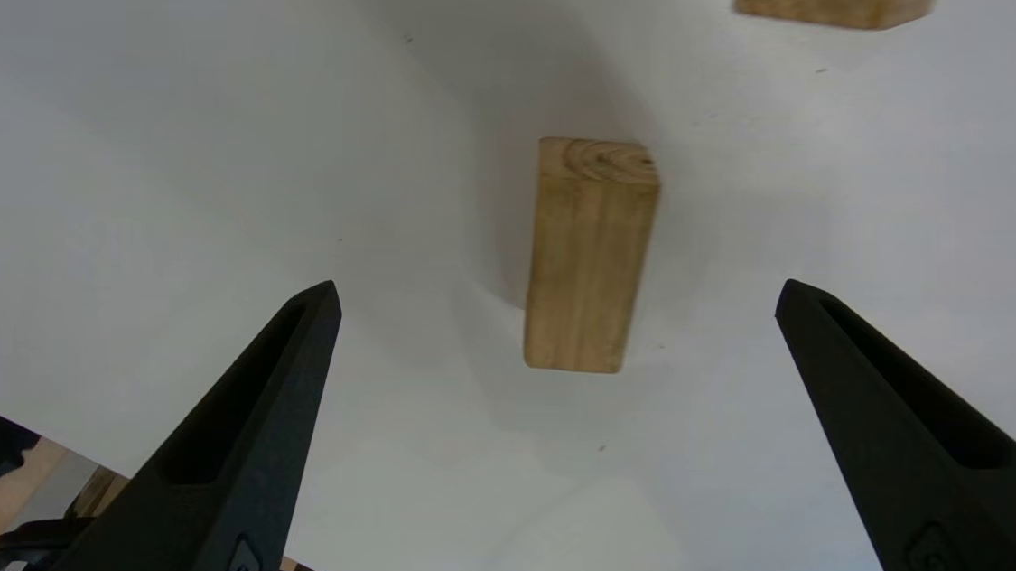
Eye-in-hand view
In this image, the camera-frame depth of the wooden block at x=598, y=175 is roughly 0.141 m.
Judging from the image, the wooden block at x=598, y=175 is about 0.064 m long.
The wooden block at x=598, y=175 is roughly 0.028 m across.
